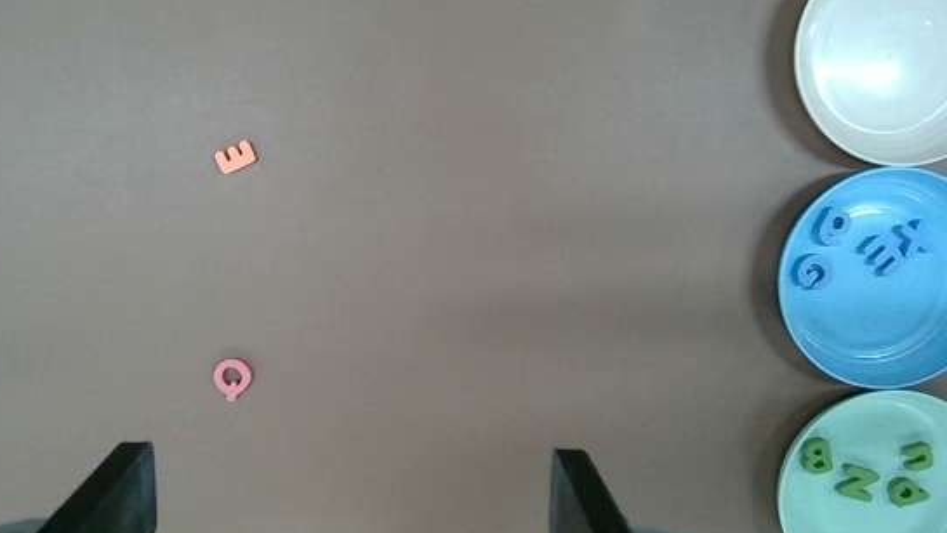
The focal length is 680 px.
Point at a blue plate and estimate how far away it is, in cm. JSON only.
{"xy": [864, 261], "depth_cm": 60.5}
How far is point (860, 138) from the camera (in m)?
0.588
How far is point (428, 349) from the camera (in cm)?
61.0
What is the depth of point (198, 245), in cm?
59.9
